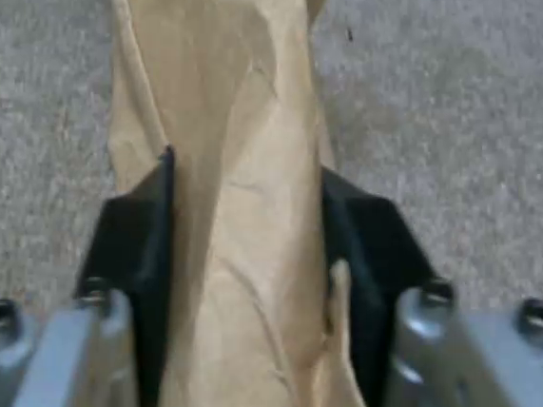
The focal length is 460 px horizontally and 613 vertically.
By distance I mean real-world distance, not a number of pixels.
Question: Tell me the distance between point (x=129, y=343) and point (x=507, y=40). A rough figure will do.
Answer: 9 inches

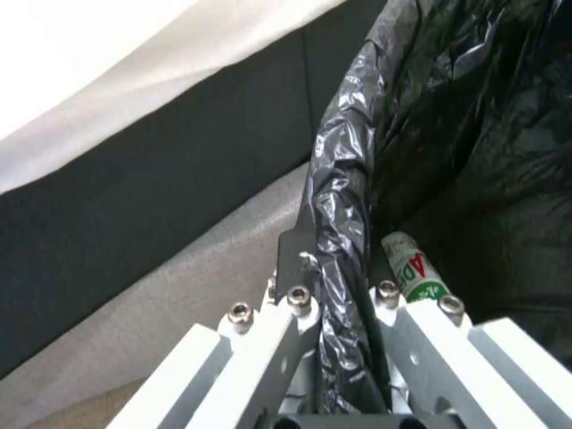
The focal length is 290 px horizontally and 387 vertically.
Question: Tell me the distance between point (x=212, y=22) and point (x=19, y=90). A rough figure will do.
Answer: 5 inches

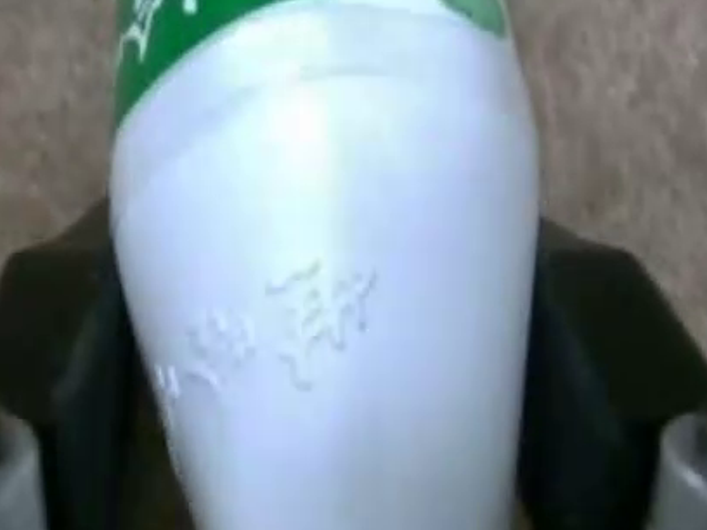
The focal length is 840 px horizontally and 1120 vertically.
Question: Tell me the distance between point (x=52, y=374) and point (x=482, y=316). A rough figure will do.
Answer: 2 inches

